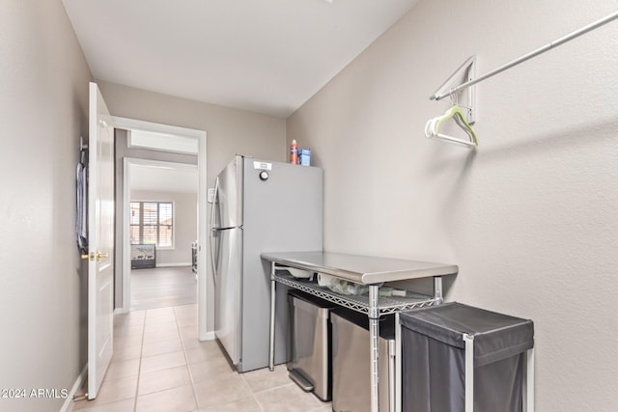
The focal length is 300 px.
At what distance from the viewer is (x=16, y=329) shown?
3.96 feet

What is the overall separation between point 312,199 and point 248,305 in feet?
3.34

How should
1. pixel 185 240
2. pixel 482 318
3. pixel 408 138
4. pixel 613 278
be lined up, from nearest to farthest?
1. pixel 613 278
2. pixel 482 318
3. pixel 408 138
4. pixel 185 240

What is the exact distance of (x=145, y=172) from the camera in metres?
6.94

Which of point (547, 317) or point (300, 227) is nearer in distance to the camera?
point (547, 317)

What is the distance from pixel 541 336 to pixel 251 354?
1892 millimetres

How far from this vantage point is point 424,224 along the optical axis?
174 cm

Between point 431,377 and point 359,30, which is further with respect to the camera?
point 359,30

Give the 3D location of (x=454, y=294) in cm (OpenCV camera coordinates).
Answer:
(74, 45, 155)

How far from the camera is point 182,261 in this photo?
9.55 metres

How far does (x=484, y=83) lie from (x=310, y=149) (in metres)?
1.79

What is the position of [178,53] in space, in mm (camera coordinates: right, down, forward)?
(-1003, -1170, 2332)

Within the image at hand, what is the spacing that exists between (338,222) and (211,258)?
144 centimetres

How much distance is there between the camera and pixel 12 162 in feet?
3.91

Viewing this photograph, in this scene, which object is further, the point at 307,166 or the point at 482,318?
the point at 307,166

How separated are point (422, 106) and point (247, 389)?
2.15 metres

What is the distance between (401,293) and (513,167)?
84 cm

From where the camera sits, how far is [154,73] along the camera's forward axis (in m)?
2.63

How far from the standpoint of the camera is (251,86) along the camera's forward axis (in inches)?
113

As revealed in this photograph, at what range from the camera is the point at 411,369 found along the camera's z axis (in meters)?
1.25

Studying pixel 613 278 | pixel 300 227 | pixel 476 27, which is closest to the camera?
pixel 613 278

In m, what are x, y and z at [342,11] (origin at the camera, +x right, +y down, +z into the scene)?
(0.21, -1.21, 1.88)

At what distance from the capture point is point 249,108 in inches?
132
